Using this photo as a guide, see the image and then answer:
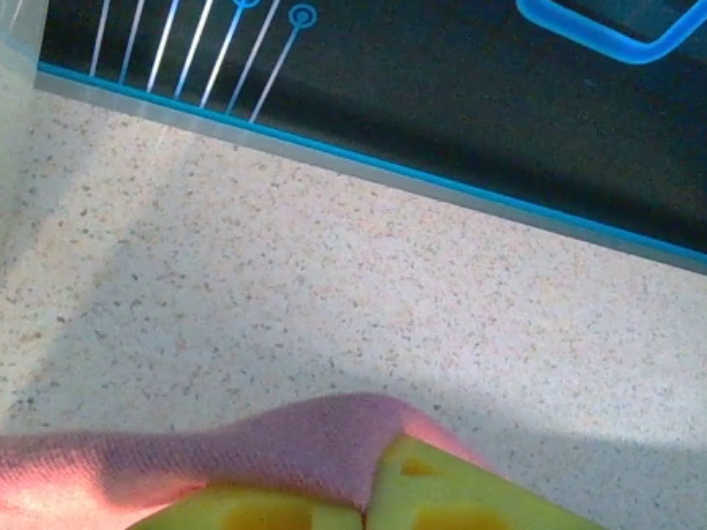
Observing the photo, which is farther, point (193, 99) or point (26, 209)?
point (193, 99)

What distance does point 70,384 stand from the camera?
0.984 feet

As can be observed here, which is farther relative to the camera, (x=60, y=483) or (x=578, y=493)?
(x=578, y=493)

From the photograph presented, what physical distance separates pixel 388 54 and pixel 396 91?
34 mm

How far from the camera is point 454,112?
18.08 inches

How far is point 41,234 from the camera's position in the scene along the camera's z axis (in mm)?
329

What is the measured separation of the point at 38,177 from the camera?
1.126ft

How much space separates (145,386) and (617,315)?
0.377 metres

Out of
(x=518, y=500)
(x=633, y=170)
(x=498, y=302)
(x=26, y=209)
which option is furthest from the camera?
(x=633, y=170)

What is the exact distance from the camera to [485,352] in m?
0.429

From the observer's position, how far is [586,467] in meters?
0.420

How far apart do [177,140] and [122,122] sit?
35 millimetres

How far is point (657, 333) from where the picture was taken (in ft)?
1.732

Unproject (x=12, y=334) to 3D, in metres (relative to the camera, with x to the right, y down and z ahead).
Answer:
(-0.161, 0.033, 0.299)

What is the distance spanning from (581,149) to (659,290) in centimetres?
15.7

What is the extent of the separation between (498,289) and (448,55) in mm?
171

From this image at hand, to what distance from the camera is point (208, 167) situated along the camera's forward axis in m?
0.399

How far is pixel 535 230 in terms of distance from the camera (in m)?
0.522

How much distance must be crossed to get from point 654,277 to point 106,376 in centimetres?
47.0

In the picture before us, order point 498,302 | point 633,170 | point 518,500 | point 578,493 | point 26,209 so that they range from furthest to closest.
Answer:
point 633,170, point 498,302, point 578,493, point 26,209, point 518,500

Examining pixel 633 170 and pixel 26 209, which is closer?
pixel 26 209

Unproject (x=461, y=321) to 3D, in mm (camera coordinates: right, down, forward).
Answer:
(74, 38, 433)

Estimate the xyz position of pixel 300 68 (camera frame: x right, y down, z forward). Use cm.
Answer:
(-3.5, -13.1, 41.7)
